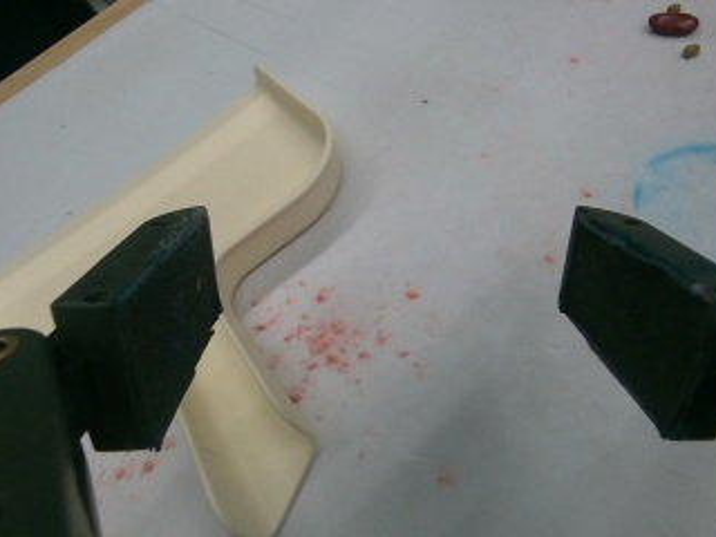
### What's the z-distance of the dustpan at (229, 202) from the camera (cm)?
The camera is 21.3 centimeters from the dustpan at (229, 202).

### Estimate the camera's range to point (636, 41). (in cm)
Around 19.6 centimeters.

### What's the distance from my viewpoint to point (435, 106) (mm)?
About 210 millimeters from the camera.

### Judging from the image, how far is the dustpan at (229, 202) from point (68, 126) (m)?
~0.157 meters

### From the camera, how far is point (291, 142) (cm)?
Approximately 22.1 centimeters.

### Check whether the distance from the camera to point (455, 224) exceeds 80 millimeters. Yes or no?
yes

